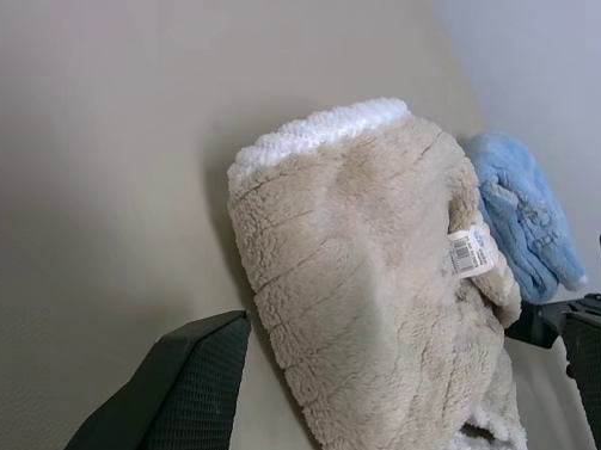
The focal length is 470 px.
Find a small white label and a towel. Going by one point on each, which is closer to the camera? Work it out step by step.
Small white label: at (471, 256), depth ≈ 21.2 cm
Towel: at (347, 197), depth ≈ 15.1 cm
Compare the depths: 15.1 < 21.2
Closer to the camera: towel
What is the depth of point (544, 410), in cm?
34.8
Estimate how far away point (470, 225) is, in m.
0.215
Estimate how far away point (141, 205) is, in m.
0.122
